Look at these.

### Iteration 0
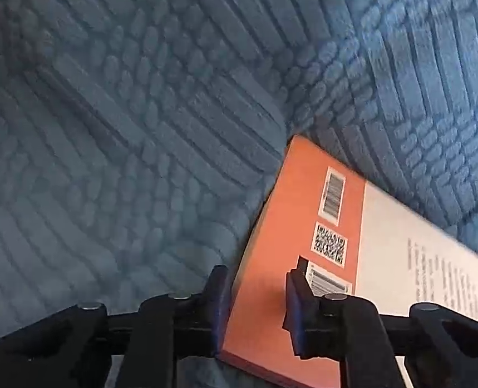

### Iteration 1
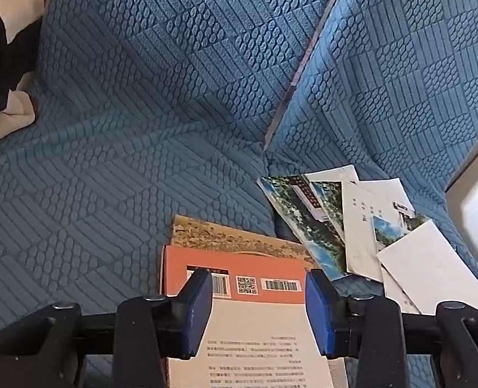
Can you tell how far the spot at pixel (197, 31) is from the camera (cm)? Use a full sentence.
The camera depth at the spot at pixel (197, 31) is 52.3 cm.
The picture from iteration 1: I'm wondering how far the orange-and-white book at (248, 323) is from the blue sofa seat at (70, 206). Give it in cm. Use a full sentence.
Measured in 3D, the distance from the blue sofa seat at (70, 206) to the orange-and-white book at (248, 323) is 22.7 cm.
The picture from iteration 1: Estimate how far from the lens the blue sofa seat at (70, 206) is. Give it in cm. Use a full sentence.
The depth of the blue sofa seat at (70, 206) is 43.1 cm.
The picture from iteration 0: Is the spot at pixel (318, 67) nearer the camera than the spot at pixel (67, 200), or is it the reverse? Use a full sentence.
Between the spot at pixel (318, 67) and the spot at pixel (67, 200), the one closer to the camera is the spot at pixel (67, 200).
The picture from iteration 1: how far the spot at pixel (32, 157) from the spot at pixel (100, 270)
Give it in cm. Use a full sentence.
Between the spot at pixel (32, 157) and the spot at pixel (100, 270), the distance is 17.0 cm.
